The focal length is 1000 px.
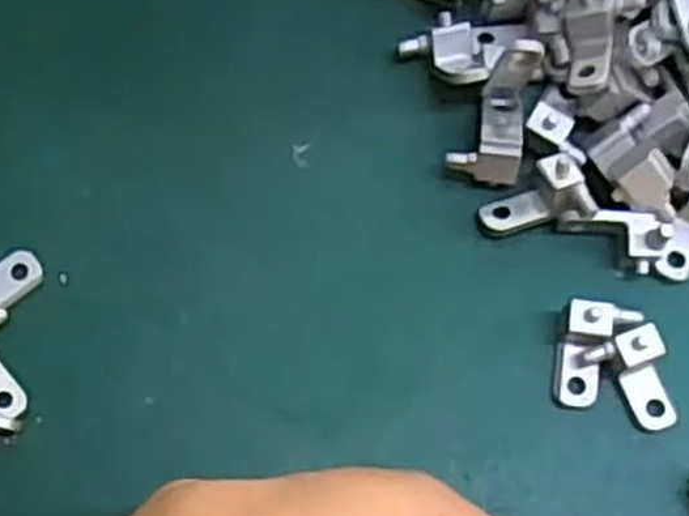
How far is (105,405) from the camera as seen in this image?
0.754 feet

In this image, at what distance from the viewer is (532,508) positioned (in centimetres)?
22.9

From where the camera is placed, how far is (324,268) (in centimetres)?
24.3

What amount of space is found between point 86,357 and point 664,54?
15.4 cm

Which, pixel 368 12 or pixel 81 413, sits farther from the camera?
pixel 368 12

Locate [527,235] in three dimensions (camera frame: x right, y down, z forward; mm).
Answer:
(44, -5, 246)

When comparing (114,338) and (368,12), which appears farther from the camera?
(368,12)

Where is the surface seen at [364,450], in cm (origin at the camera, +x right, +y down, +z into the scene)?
(0.4, 4.5, 23.2)

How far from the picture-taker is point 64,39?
0.847ft

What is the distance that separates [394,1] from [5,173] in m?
0.11

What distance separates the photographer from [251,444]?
0.23 metres

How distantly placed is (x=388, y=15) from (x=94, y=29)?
7.5 cm

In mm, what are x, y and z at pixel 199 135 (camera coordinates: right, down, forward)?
(-37, -30, 254)

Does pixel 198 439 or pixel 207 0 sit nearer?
pixel 198 439

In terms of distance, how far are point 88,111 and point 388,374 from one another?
0.330 feet

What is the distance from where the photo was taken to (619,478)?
231 mm

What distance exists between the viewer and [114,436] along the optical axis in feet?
0.75

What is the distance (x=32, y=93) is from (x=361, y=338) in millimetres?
104

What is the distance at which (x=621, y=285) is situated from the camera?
9.61 inches

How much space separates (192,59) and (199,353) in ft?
0.25

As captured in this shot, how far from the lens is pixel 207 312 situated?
23.8cm
